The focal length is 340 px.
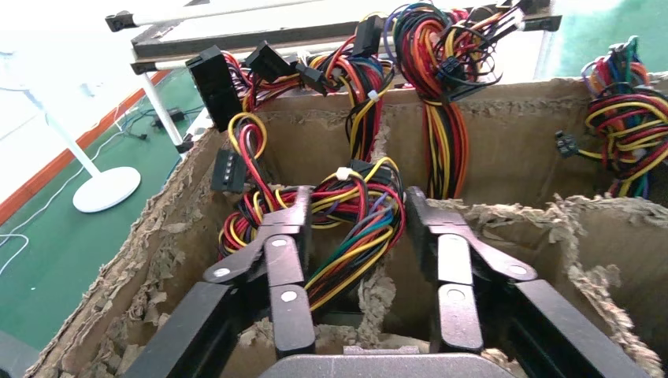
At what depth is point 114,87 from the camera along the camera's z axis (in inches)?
101.49

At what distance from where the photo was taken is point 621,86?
18.3 centimetres

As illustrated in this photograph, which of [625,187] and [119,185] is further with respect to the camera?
[119,185]

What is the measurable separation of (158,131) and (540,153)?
8.642ft

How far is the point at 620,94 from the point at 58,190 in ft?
8.613

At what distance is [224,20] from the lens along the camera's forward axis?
0.941m

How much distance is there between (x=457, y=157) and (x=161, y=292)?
195 mm

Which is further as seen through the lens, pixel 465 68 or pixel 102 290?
pixel 465 68

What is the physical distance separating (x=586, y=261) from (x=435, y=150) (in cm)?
10.7

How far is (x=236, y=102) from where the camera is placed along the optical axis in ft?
0.683

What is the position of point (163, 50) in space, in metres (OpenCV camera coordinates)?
(-0.465, -0.382, 0.916)

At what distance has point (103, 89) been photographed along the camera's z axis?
2491 mm

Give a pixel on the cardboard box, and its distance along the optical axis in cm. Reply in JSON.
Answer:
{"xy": [504, 150], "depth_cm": 23.6}

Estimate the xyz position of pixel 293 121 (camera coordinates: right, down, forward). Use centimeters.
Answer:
(-3.1, -5.1, 24.7)

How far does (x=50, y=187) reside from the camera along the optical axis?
81.66 inches

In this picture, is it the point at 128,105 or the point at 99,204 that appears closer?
the point at 99,204

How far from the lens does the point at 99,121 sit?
2.460 m

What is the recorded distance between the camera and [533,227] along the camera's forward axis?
0.549ft
